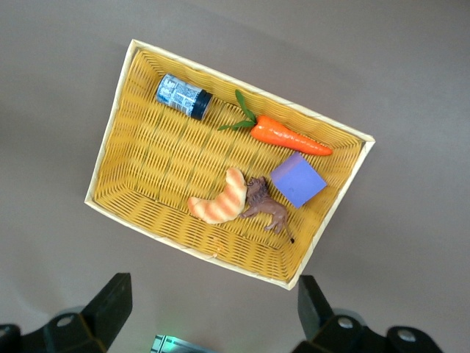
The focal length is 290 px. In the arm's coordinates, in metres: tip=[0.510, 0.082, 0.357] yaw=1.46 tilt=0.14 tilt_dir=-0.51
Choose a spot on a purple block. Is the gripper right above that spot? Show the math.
Purple block: at (296, 179)
Where the gripper would land: (239, 163)
Offset right in the picture ≈ 0.091 m
Offset up in the picture ≈ -0.014 m
Picture right, in the arm's axes = (cos(yaw), sin(yaw)) = (cos(1.46), sin(1.46)) = (0.111, 0.994)
Picture up, in the arm's axes = (-sin(yaw), cos(yaw)) = (-0.994, 0.111)
Move = offset right * picture right + offset up * picture up = 0.091 * (0.111, 0.994) + (-0.014) * (-0.994, 0.111) = (0.024, 0.089) m
New position = tip + move = (0.510, 0.082) + (0.024, 0.089) = (0.534, 0.171) m
Length of the move = sqrt(0.024^2 + 0.089^2) = 0.092 m
Lined up (within 0.02 m)? 0.092 >= 0.02, so no
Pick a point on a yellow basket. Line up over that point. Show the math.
Yellow basket: at (162, 157)
Where the gripper would land: (239, 163)
Offset right in the picture ≈ -0.137 m
Offset up in the picture ≈ 0.011 m
Picture right, in the arm's axes = (cos(yaw), sin(yaw)) = (cos(1.46), sin(1.46)) = (0.111, 0.994)
Picture up, in the arm's axes = (-sin(yaw), cos(yaw)) = (-0.994, 0.111)
Move = offset right * picture right + offset up * picture up = -0.137 * (0.111, 0.994) + 0.011 * (-0.994, 0.111) = (-0.026, -0.135) m
New position = tip + move = (0.510, 0.082) + (-0.026, -0.135) = (0.484, -0.053) m
Length of the move = sqrt((-0.026)^2 + (-0.135)^2) = 0.137 m
Lined up to begin with (within 0.02 m)? 0.137 >= 0.02, so no
